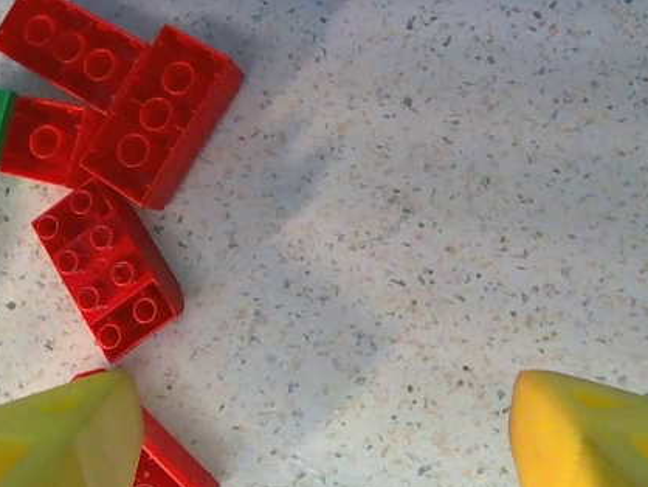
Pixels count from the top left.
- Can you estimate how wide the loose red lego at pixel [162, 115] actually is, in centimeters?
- Approx. 3.7 centimeters
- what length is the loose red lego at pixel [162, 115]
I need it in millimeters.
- Approx. 64 millimeters
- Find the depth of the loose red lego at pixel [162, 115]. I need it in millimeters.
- Approx. 232 millimeters
